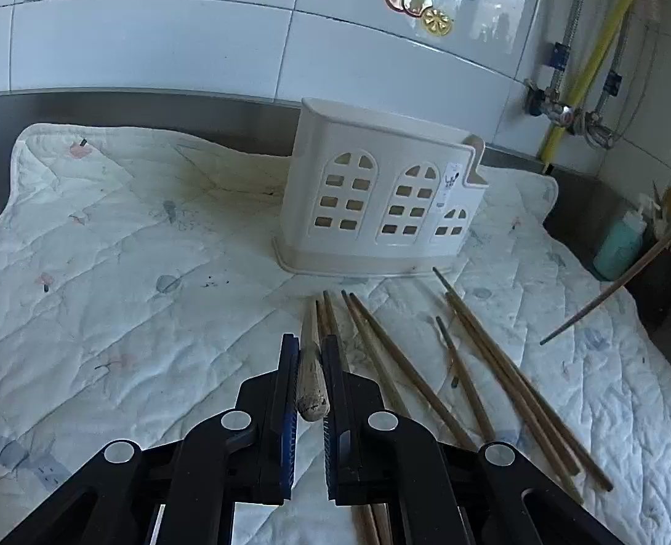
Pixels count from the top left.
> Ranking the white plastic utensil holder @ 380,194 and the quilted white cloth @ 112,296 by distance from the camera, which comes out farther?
the white plastic utensil holder
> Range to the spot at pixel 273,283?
roughly 31.7 cm
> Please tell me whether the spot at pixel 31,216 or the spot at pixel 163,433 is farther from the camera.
the spot at pixel 31,216
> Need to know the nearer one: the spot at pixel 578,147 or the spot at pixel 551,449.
the spot at pixel 551,449
